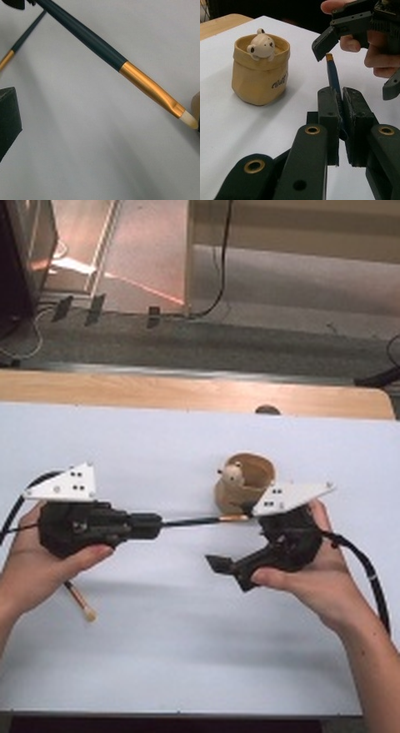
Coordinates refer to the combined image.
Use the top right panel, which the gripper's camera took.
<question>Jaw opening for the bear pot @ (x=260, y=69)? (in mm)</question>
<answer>Around 73 mm across.</answer>
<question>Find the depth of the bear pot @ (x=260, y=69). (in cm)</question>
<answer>I'd estimate 22.7 cm.</answer>
